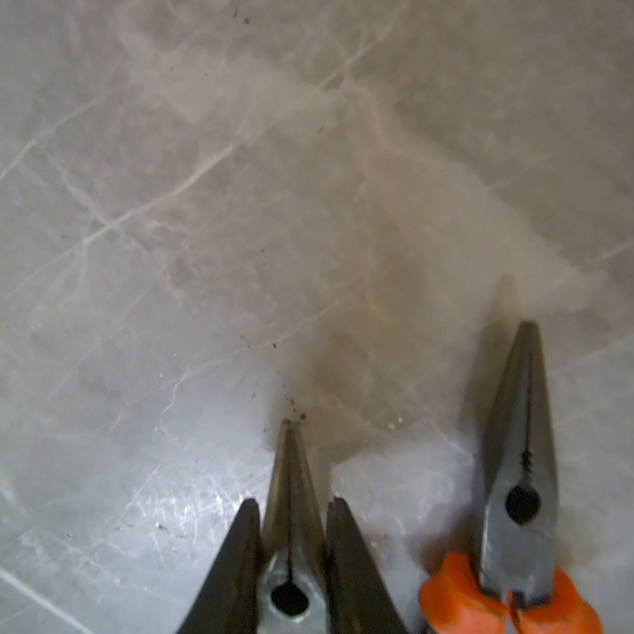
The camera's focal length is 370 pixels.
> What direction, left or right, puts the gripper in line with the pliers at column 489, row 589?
right
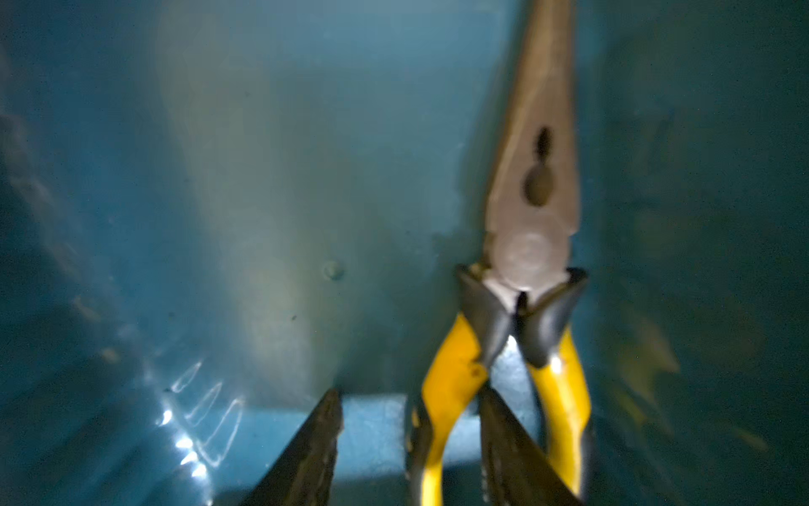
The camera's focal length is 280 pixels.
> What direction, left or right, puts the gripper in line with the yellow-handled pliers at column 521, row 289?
right
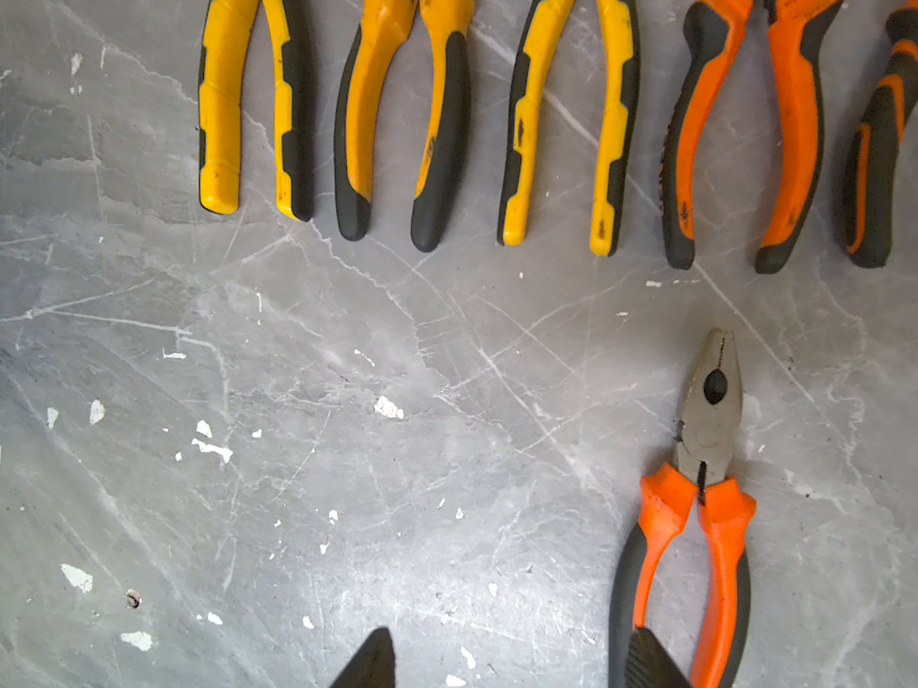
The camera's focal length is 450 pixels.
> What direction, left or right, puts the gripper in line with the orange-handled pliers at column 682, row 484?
right
